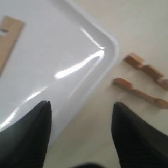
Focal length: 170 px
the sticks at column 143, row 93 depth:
22 centimeters
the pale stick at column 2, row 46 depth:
21 centimeters
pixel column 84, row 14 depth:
22 centimeters
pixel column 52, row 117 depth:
21 centimeters
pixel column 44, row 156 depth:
11 centimeters
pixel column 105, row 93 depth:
22 centimeters
